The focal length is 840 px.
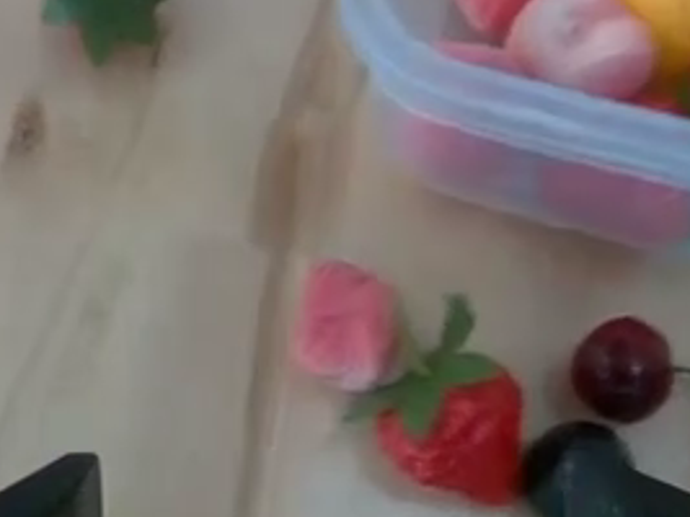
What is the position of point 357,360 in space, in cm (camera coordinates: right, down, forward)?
(0.2, 2.3, 18.3)

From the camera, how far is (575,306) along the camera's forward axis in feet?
0.696

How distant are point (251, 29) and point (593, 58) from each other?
3.49 inches

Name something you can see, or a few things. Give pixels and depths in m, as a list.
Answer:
- pink berry [342,321]: 0.186 m
- tub wall [668,143]: 0.153 m
- strawberry [453,430]: 0.173 m
- cherry [621,368]: 0.189 m

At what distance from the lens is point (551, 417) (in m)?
0.200

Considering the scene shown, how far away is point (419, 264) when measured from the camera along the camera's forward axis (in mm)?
211

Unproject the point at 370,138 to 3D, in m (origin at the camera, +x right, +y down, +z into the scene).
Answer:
(0.006, -0.031, 0.224)

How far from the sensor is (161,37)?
22.8cm

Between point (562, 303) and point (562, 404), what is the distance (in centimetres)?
2.5

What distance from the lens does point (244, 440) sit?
0.619 feet

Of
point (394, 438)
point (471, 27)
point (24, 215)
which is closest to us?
point (394, 438)

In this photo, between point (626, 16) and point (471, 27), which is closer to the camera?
point (626, 16)

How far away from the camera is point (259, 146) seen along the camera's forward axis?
219 mm

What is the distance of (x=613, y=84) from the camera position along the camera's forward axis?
0.203m

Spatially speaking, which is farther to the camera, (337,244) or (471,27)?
(471,27)

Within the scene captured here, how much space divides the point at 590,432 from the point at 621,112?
6.9cm

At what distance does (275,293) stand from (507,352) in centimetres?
5.8

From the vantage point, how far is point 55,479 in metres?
0.091
